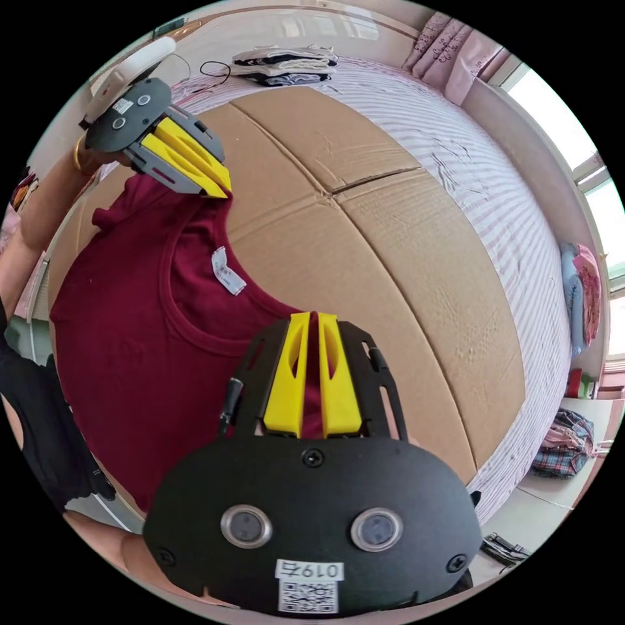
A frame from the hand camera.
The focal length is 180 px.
Input: How much farther than the spot at pixel <170, 286> is the spot at pixel <421, 256> from the camera (centimeters)? Roughly is fine. Say it as you would aloud.
Output: Six centimetres.
Input: The spot at pixel <449, 390> and the spot at pixel <189, 319>: which one is nearer to the camera?
Output: The spot at pixel <189, 319>.
Input: Ranking the spot at pixel <400, 182> and the spot at pixel <173, 399> by distance from the camera, which comes out farther?
Output: The spot at pixel <400, 182>.
Input: Can you measure the spot at pixel <189, 319> to the spot at pixel <170, 286> (centimeters)? Roughly is fine. Say it as you would aloud.
Output: Six centimetres.
Input: depth of the spot at pixel <288, 161>
Measure in centimeters. Roughly is fine. Say it as you would aloud.
Output: Twenty-five centimetres.
